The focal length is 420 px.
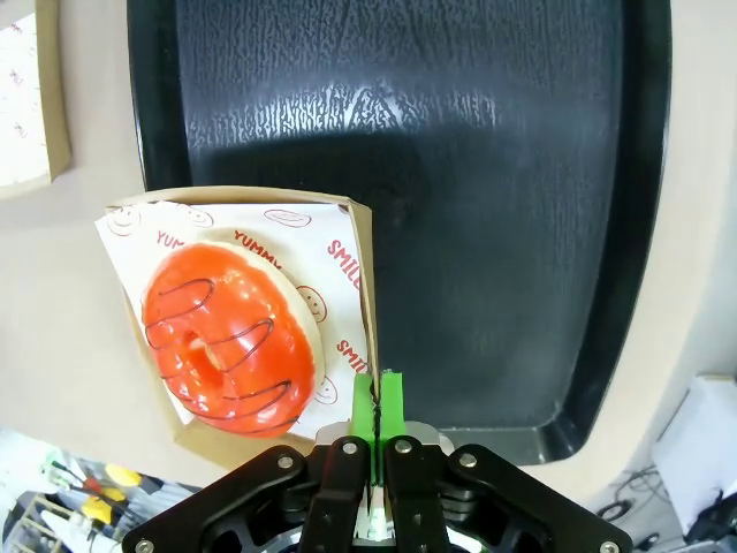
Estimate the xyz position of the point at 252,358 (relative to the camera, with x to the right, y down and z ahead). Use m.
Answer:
(-0.043, 0.027, 0.148)

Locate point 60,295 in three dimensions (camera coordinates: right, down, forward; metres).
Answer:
(-0.267, 0.009, 0.292)

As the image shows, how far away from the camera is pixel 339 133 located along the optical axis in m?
0.212

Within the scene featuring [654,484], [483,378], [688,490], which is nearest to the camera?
[483,378]

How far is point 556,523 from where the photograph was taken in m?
0.071

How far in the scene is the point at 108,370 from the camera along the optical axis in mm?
325

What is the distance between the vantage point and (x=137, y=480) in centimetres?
62.4

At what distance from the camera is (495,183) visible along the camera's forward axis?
0.715ft

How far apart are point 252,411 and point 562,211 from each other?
0.194 meters

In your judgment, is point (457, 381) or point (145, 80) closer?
point (145, 80)

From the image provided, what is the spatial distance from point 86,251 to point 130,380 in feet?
0.413

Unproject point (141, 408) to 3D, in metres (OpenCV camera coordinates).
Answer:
(-0.216, 0.117, 0.343)

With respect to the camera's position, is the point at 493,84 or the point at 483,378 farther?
the point at 483,378

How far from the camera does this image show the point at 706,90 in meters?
0.176

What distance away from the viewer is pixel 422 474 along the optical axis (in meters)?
0.090

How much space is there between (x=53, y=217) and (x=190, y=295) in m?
0.219

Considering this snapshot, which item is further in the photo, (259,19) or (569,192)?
(569,192)

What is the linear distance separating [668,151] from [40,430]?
0.703 metres

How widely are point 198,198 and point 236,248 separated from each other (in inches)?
1.00

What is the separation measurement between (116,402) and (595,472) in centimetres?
47.1

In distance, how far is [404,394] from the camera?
29.6 cm

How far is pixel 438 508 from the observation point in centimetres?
7.8

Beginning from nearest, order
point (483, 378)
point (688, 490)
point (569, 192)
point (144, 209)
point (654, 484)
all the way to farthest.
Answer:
point (144, 209) < point (569, 192) < point (483, 378) < point (688, 490) < point (654, 484)
